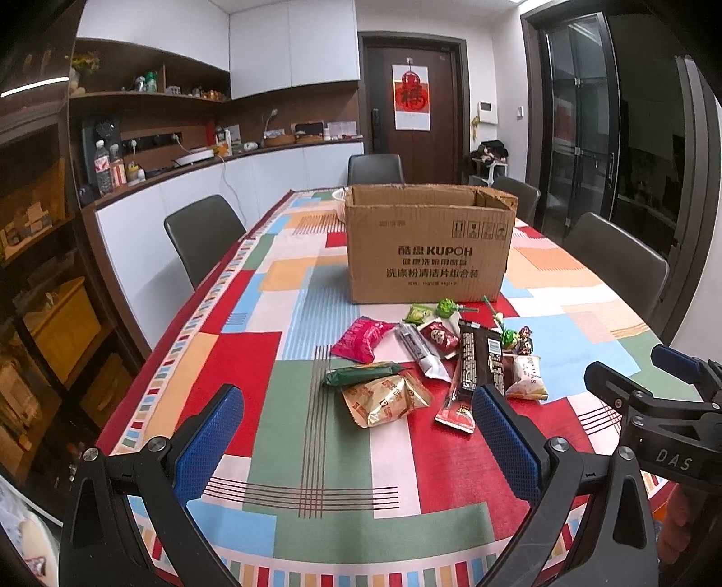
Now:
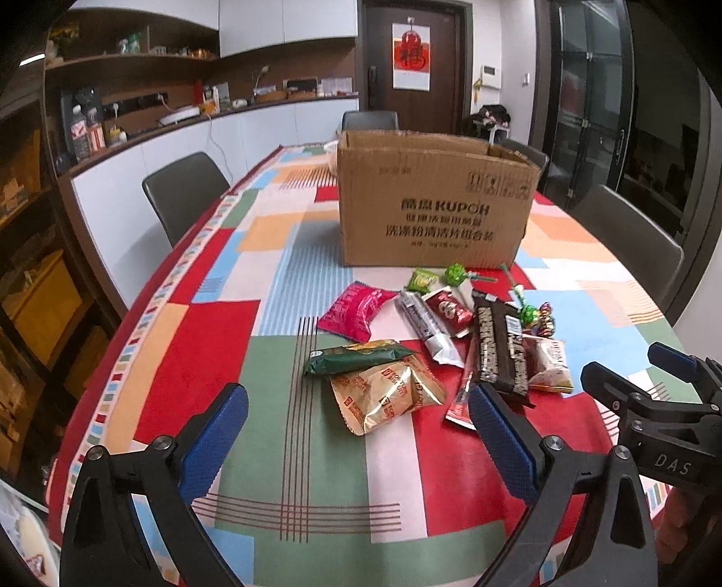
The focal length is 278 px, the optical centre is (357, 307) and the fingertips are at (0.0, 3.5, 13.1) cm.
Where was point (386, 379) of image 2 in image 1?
[385, 388]
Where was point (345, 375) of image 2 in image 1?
[353, 386]
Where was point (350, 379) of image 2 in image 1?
[357, 389]
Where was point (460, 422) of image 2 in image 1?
[447, 423]
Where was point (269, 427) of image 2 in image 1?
[292, 428]
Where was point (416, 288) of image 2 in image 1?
[412, 320]
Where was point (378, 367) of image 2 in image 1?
[379, 379]
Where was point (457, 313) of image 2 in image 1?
[446, 339]
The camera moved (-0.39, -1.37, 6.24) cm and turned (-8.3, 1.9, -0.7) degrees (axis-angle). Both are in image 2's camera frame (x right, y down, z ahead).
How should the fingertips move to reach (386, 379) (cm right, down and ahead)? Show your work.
Same point in image 1: (385, 388)
Lens distortion: small
With the camera's turn undone = (385, 388) rotated by (8.3, -1.9, 0.7) degrees = (374, 346)
Shift in y = 346 - 379 = -33 px
Pixels from centre = 346 - 307 = 39 px
Depth = (focal length · move down - pixels from centre · move ahead) / shift = (278 · (-1.37) - 39 · 6.24) / (-33) = (-380.86 - 243.36) / (-33) = -624.22 / (-33) = 18.9 cm
Right of the camera ≈ 2.0 cm
Down from the camera ≈ 5.1 cm
Offset = (right, down, depth) - fingertips = (2.0, 5.1, 18.9) - (0.0, 3.5, 13.1) = (2.0, 1.6, 5.8) cm
If I closed now, would that point be between the fingertips? no
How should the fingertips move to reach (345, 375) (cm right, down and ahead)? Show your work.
Same point in image 1: (353, 386)
Lens distortion: small
With the camera's turn undone = (353, 386) rotated by (8.3, -1.9, 0.7) degrees = (343, 344)
Shift in y = 344 - 375 = -31 px
Pixels from centre = 344 - 307 = 37 px
Depth = (focal length · move down - pixels from centre · move ahead) / shift = (278 · (-1.37) - 37 · 6.24) / (-31) = (-380.86 - 230.88) / (-31) = -611.74 / (-31) = 19.7 cm
Right of the camera = (x - centre x) · depth / focal length = (345 - 357) · 19.7 / 278 = -0.9 cm
Down from the camera = (y - centre y) · depth / focal length = (375 - 307) · 19.7 / 278 = 4.8 cm
Offset = (right, down, depth) - fingertips = (-0.9, 4.8, 19.7) - (0.0, 3.5, 13.1) = (-0.9, 1.3, 6.6) cm
If I closed now, would that point be between the fingertips? no
